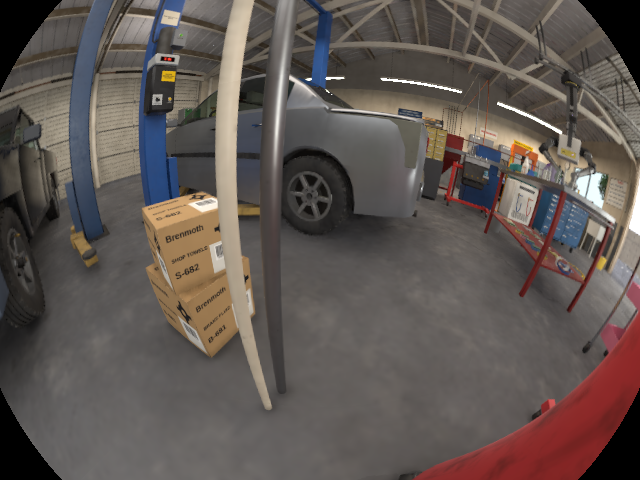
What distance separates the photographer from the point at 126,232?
1401mm

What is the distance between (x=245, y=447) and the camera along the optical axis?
1.238 ft

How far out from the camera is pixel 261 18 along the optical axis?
3008 millimetres

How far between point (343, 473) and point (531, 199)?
440.9 cm

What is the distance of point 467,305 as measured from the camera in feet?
3.33

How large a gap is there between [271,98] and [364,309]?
0.96m

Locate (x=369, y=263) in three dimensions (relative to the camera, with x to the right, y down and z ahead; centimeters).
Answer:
(32.7, 15.5, 137.4)

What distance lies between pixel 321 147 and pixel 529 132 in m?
8.59

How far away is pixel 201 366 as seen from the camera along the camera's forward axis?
23.71 inches

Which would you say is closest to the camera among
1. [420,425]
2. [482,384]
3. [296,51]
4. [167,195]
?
[420,425]

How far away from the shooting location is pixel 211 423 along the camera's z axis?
42.1 centimetres

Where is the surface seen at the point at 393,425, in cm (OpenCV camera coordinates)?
(23.8, 60.0, 47.2)

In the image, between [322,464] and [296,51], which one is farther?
[296,51]

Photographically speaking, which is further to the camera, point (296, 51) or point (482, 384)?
point (296, 51)

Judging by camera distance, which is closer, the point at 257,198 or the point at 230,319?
the point at 230,319

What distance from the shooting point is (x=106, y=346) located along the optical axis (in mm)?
503

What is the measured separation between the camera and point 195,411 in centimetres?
44.0

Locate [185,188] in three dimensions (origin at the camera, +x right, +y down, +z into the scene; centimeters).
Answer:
(-179.3, -68.6, 238.4)

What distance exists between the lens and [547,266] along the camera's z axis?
0.89 metres

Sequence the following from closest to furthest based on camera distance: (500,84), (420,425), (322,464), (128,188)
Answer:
(322,464) < (420,425) < (128,188) < (500,84)

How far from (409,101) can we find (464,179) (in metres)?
4.98

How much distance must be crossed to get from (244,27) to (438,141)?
4043mm

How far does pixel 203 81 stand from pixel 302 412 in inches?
324.38
